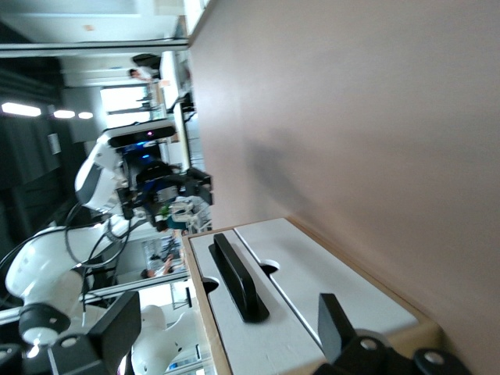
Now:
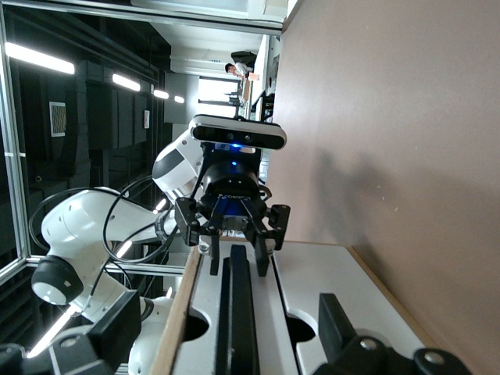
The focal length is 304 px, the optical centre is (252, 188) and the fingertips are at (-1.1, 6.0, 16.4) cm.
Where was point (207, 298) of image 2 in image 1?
[210, 270]
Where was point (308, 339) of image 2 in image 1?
[275, 271]
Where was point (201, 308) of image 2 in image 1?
[209, 276]
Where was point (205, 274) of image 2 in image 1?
[201, 259]
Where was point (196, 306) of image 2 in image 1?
[205, 275]
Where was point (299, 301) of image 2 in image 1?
[265, 254]
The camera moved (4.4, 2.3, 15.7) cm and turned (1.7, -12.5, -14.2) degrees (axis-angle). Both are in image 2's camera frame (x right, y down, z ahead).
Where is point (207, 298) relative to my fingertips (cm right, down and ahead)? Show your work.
Match in image 1: (210, 270)
Lens distortion: small
Without the rotation = (210, 270) rotated by (-1.7, 12.5, 14.2) degrees = (256, 274)
Parallax in x = 256 − 207 = 49 px
Pixels from centre = 256 − 252 = 4 px
Depth = (focal length × move right − pixels from centre × move ahead) / parallax = (304 × 4.4 − 4 × 15.7) / 49 = (1337.6 − 62.8) / 49 = 1274.8 / 49 = 26.0 cm
Right of the camera = (x − centre x) × depth / focal length = (207 − 252) × 26.0 / 304 = -3.8 cm
Down from the camera = (y − centre y) × depth / focal length = (298 − 188) × 26.0 / 304 = 9.4 cm
From the fingertips = (right, down, depth) − fingertips = (-3.8, 9.4, 26.0) − (-1.1, 6.0, 16.4) = (-2.7, 3.4, 9.6) cm
Between the fingers? no
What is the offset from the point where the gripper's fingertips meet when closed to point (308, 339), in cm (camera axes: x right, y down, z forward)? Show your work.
Match in image 1: (275, 271)
Lens distortion: small
Without the rotation = (275, 271) rotated by (-1.7, 12.5, 14.2) degrees = (320, 295)
Parallax in y = 295 − 339 = -44 px
Pixels from centre = 295 − 188 = 107 px
Depth = (focal length × move down − pixels from centre × move ahead) / parallax = (304 × 2.3 − 107 × 15.7) / (-44) = (699.2 − 1679.9) / (-44) = -980.7 / (-44) = 22.3 cm
Right of the camera ≈ 4.2 cm
Down from the camera ≈ 11.2 cm
From the fingertips = (right, down, depth) − fingertips = (4.2, 11.2, 22.3) − (-1.1, 6.0, 16.4) = (5.3, 5.2, 5.9) cm
Between the fingers? no
